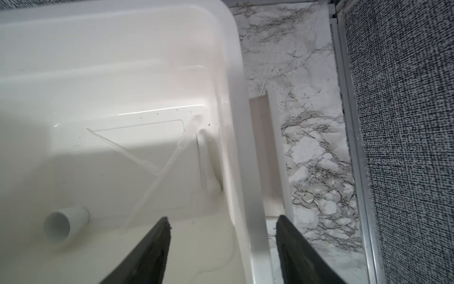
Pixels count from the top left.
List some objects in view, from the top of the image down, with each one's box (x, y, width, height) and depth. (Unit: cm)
white plastic stick: [121, 115, 81, 116], 27.6 cm
white plastic stick: [86, 128, 74, 47], 27.0 cm
white plastic tube: [43, 207, 47, 36], 22.7 cm

